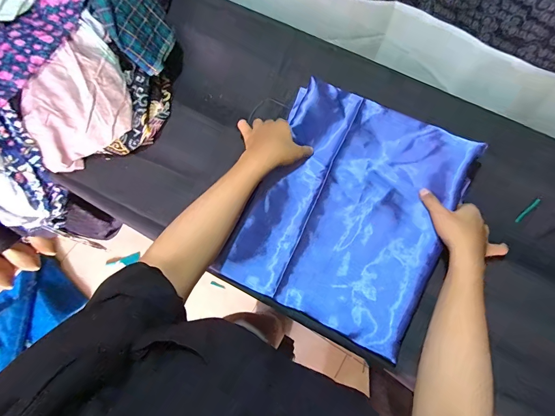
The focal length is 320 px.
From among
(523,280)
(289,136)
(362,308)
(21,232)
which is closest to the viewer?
(362,308)

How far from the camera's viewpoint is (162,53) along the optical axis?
538 millimetres

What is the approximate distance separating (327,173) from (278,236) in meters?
0.131

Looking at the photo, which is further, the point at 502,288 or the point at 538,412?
the point at 502,288

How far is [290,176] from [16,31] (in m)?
0.448

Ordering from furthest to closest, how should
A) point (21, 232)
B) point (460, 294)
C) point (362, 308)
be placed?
point (21, 232)
point (362, 308)
point (460, 294)

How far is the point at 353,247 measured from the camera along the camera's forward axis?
1.559ft

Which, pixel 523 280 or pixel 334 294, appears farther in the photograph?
pixel 523 280

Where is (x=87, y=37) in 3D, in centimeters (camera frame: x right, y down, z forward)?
(-29.1, -26.0, 49.0)

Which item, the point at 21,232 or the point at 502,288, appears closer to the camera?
the point at 502,288

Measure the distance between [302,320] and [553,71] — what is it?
67.1 cm

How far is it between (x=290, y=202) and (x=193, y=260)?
167 millimetres

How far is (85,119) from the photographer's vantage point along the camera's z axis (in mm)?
506

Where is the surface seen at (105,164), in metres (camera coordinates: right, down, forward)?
(-0.289, -0.073, 0.539)

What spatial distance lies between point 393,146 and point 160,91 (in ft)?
1.334

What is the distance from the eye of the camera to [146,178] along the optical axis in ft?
1.795

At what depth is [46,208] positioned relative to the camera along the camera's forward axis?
0.576m

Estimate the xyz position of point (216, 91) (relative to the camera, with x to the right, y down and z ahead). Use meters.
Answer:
(-0.117, -0.224, 0.616)

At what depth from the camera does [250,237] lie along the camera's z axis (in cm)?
47.0

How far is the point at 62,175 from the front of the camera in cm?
53.5

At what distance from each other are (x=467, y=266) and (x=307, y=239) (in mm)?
209

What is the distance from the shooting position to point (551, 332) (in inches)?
20.24

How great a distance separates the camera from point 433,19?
677 mm
